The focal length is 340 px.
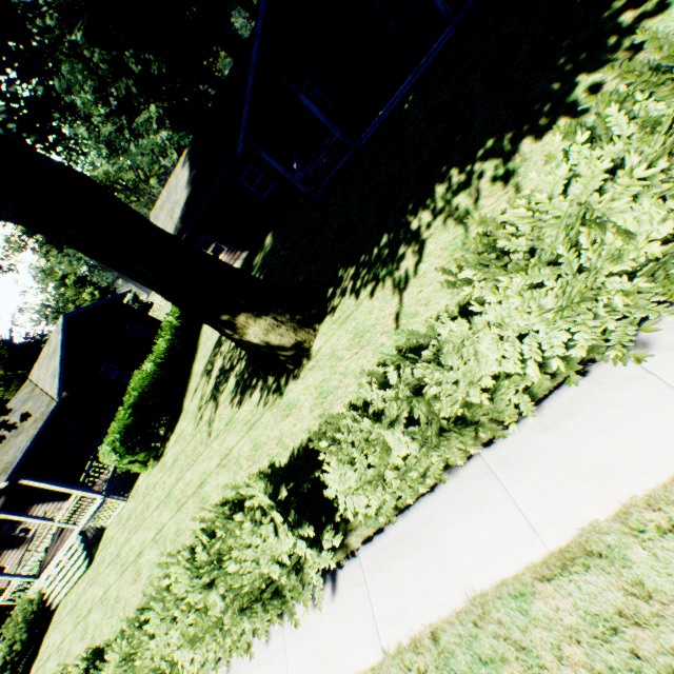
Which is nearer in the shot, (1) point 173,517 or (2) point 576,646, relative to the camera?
(2) point 576,646

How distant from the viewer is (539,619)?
9.61 ft

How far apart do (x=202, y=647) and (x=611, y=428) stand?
6.40m

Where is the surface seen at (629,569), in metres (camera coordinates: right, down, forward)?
(2.31, 1.84, 2.67)

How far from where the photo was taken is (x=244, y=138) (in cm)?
1298

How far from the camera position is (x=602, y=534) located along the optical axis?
288cm

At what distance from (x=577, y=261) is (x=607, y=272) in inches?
11.2

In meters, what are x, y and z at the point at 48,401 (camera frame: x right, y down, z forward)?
(-14.34, 3.23, 16.78)

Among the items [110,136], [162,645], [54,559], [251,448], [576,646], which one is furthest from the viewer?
[110,136]

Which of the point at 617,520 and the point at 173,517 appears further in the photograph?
the point at 173,517

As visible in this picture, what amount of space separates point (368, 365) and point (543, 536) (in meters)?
3.90

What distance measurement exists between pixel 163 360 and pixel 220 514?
47.4ft

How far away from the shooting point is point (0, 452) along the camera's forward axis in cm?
1500

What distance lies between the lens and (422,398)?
4.12 meters

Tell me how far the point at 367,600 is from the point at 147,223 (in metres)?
7.66

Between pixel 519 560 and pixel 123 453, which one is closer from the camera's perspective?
pixel 519 560

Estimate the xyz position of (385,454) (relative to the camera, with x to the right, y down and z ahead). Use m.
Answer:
(0.63, 1.50, 4.30)

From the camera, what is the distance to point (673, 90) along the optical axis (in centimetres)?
315

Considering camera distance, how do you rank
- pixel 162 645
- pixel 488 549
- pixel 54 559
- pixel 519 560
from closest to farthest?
pixel 519 560, pixel 488 549, pixel 162 645, pixel 54 559

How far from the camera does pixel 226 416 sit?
11.1 meters

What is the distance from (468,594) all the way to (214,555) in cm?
398

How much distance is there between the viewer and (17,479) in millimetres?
13508

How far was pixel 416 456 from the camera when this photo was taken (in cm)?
436
